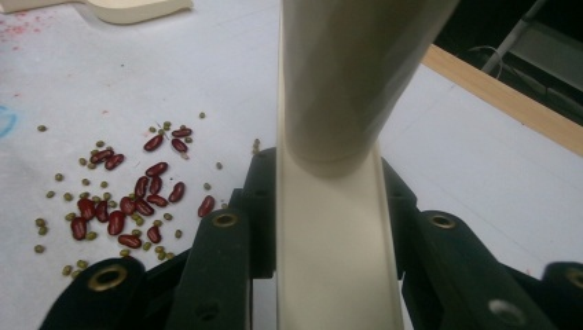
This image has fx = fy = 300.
Between pixel 179,96 and pixel 274,187, what's the distance?
A: 71.5 centimetres B: 21.7 centimetres C: 39.4 centimetres
B
What's the distance from my viewpoint to pixel 59,171?
A: 34.8 centimetres B: 12.5 centimetres C: 20.8 centimetres
C
I'd like the distance from the camera to pixel 179,96.
A: 26.8 centimetres B: 125.0 centimetres C: 57.9 centimetres D: 12.4 centimetres
A
Could you estimate how far pixel 215,151 is from the camera?
A: 23.7 centimetres B: 34.9 centimetres C: 16.1 centimetres D: 51.5 centimetres
A
Roughly how far is pixel 215,151 from pixel 59,171 in the actual scene?
A: 23.3 centimetres B: 4.9 centimetres C: 50.7 centimetres D: 10.7 centimetres
D
